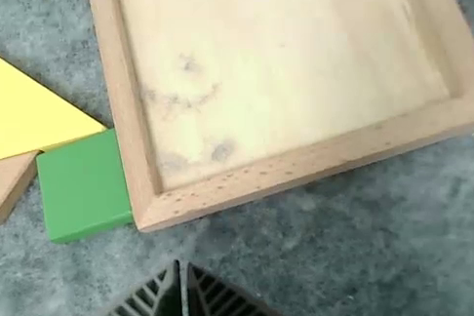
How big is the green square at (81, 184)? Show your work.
Physical size ≈ 3.7 cm
Edges: (71, 141), (93, 233)
Size in pixels = √((93 − 71)² + (233 − 141)²) = 95 px
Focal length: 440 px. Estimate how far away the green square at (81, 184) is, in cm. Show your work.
Depth = focal length × physical size ÷ size in pixels = 440 × 3.7 ÷ 95 = 17.1 cm
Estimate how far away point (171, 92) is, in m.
0.16
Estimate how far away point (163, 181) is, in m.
0.15
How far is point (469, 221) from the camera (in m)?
0.13
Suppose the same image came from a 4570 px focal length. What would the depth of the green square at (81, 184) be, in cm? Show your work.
Depth = focal length × physical size ÷ size in pixels = 4570 × 3.7 ÷ 95 = 178.0 cm
